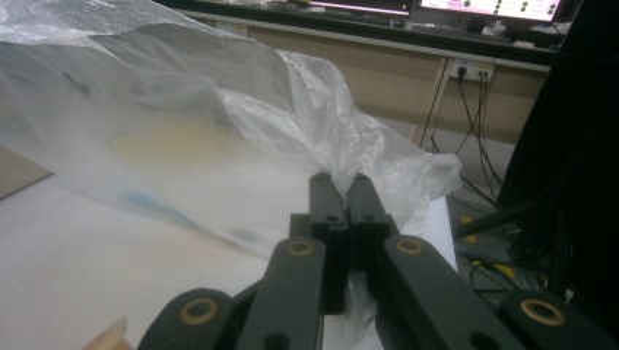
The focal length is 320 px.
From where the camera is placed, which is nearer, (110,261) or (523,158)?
(110,261)

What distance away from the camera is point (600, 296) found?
107.7cm

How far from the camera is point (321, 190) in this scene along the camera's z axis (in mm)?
103

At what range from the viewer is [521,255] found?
4.171 feet

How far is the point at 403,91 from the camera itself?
1.608 meters

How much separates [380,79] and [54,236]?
60.02 inches

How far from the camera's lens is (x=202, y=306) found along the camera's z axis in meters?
0.056

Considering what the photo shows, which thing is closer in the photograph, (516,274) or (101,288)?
(101,288)

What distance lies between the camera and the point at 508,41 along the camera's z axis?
145.7 centimetres

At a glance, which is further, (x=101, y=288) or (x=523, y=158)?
(x=523, y=158)

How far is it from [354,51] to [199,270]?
1.473 m

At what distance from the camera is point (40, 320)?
251mm

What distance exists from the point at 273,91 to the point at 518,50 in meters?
1.129

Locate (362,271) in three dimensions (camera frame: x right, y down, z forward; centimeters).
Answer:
(1.4, 2.6, 8.3)

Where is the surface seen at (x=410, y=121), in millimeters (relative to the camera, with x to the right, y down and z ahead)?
(543, -284, 1689)

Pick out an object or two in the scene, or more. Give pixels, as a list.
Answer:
- film [165,142]

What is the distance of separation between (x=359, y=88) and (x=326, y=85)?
1581 millimetres

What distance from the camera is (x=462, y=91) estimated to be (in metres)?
1.509
